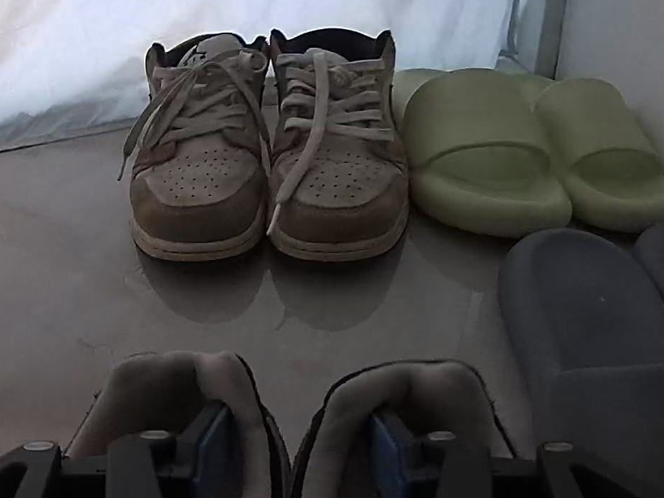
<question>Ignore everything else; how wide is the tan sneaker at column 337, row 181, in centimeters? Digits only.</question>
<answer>8.3</answer>
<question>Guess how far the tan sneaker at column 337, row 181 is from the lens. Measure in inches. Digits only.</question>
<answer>12.1</answer>
